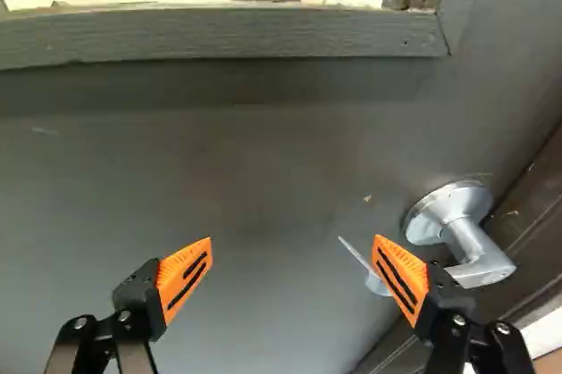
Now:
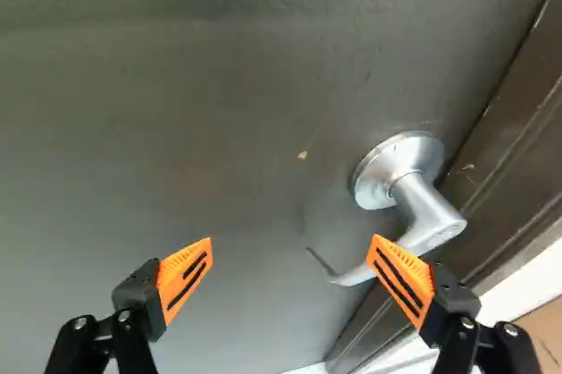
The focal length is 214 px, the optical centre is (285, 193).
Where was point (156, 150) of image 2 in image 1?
[254, 191]
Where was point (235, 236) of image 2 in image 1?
[292, 261]
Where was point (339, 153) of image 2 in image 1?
[398, 197]
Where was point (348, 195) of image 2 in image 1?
[400, 232]
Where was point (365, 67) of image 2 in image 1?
[433, 134]
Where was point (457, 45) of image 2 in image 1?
[511, 118]
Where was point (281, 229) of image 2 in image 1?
[332, 257]
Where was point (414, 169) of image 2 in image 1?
[465, 214]
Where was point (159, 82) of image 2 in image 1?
[273, 144]
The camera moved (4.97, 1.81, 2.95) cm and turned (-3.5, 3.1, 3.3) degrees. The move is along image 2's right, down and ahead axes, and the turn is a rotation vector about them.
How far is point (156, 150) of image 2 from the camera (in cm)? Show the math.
In image 1: (254, 191)
Lens distortion: small
Without the rotation = (254, 191) rotated by (3.5, -3.1, -3.3) degrees = (242, 180)
Parallax in x = 242 - 156 = 86 px
Pixels from centre = 242 - 285 = -43 px
Depth = (focal length * move right - pixels from centre * move ahead) / parallax = (214 * 4.97 - (-43) * 2.95) / 86 = (1063.58 - (-126.85)) / 86 = 1190.43 / 86 = 13.8 cm
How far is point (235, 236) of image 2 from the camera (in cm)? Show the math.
In image 1: (292, 261)
Lens distortion: small
Without the rotation = (292, 261) rotated by (3.5, -3.1, -3.3) degrees = (284, 247)
Parallax in x = 284 - 235 = 49 px
Pixels from centre = 284 - 285 = -1 px
Depth = (focal length * move right - pixels from centre * move ahead) / parallax = (214 * 4.97 - (-1) * 2.95) / 49 = (1063.58 - (-2.95)) / 49 = 1066.53 / 49 = 21.8 cm
